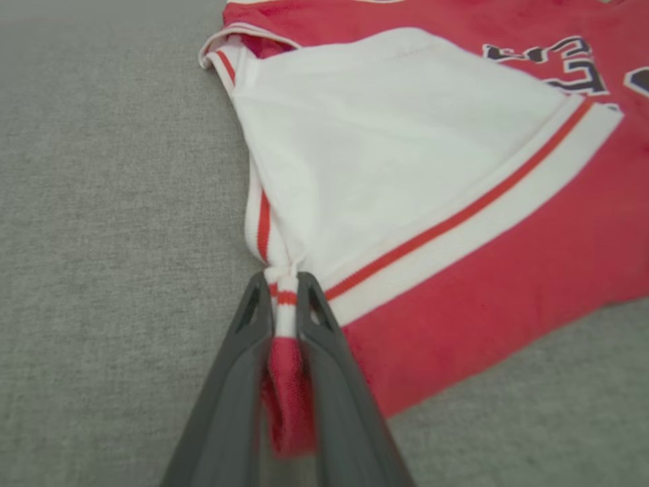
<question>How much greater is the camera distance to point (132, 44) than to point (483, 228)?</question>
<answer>approximately 0.070 m</answer>
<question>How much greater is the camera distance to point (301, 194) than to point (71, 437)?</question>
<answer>approximately 0.042 m</answer>
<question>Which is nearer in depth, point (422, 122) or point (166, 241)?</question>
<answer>point (166, 241)</answer>
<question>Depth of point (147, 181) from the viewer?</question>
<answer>approximately 0.119 m</answer>
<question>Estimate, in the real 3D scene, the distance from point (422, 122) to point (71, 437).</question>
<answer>approximately 0.151 m</answer>
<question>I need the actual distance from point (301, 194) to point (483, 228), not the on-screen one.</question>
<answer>approximately 0.060 m</answer>
